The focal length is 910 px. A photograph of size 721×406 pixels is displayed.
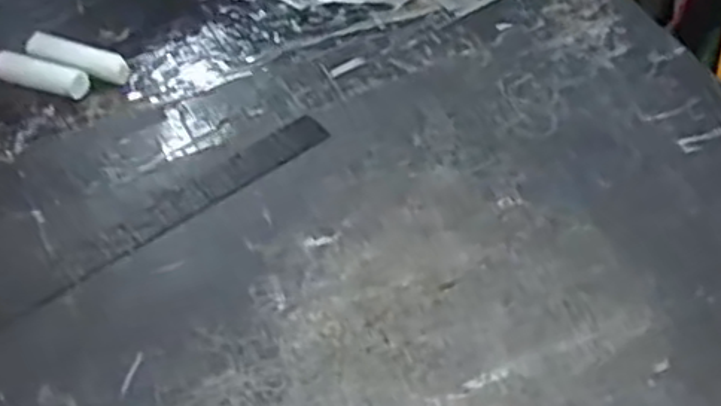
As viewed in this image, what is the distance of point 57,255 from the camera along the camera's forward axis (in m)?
0.296

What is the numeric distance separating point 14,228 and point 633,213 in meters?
0.211

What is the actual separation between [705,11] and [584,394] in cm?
157.5

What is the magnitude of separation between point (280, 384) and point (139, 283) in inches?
2.39

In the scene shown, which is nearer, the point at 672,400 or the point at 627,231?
the point at 672,400

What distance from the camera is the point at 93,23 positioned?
40.1cm

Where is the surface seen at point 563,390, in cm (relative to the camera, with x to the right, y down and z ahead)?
(6.0, 5.6, 26.9)

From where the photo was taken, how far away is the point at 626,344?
28.0cm

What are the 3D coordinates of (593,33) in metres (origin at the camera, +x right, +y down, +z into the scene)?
(0.096, -0.070, 0.377)

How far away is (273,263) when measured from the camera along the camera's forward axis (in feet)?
0.974

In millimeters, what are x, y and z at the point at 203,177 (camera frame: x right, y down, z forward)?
(-55, -9, 318)

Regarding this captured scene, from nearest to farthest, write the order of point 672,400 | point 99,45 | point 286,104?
point 672,400 → point 286,104 → point 99,45

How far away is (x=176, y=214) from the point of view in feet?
1.011

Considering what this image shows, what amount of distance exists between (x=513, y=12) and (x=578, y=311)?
0.493 feet

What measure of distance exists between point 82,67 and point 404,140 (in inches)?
5.70

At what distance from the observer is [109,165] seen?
32.4 centimetres

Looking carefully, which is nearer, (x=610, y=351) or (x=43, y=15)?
(x=610, y=351)

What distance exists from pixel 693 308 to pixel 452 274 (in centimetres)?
7.6

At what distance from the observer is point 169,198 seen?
31.4cm

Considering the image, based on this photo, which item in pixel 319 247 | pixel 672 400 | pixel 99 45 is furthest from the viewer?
pixel 99 45

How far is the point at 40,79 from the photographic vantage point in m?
0.380

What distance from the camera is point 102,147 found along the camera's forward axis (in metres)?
0.331

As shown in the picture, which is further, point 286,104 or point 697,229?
point 286,104
